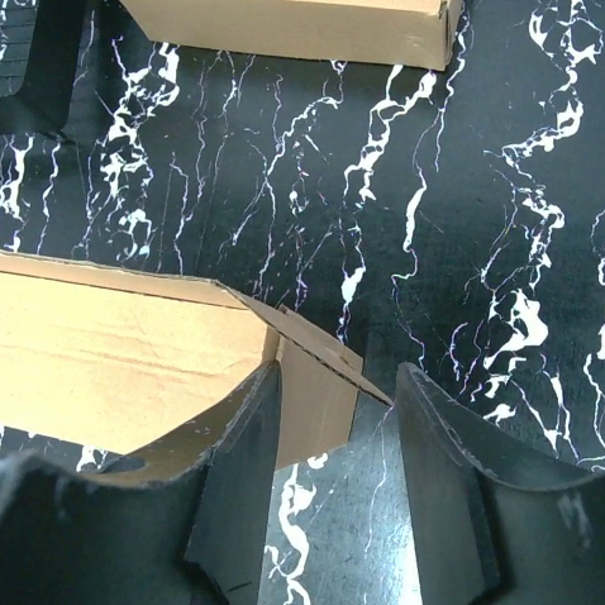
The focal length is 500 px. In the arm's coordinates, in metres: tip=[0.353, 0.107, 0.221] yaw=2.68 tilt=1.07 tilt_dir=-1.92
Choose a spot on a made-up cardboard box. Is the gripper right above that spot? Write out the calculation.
Made-up cardboard box: at (80, 353)
Where the gripper would land: (400, 390)
Gap right in the picture ≈ -0.106 m
Gap up in the picture ≈ 0.010 m
Picture right, in the arm's axes = (cos(yaw), sin(yaw)) = (cos(2.68), sin(2.68)) = (-0.895, 0.445)
Picture up, in the arm's axes = (-sin(yaw), cos(yaw)) = (-0.445, -0.895)
Move = gap right · picture right + gap up · picture up = -0.106 · (-0.895, 0.445) + 0.010 · (-0.445, -0.895) = (0.090, -0.056) m
Goal = tip + move = (0.353, 0.107) + (0.090, -0.056) = (0.443, 0.051) m
Length of the move = √(0.090² + (-0.056)²) = 0.106 m
Lined up (within 0.02 m)? 0.106 ≥ 0.02, so no
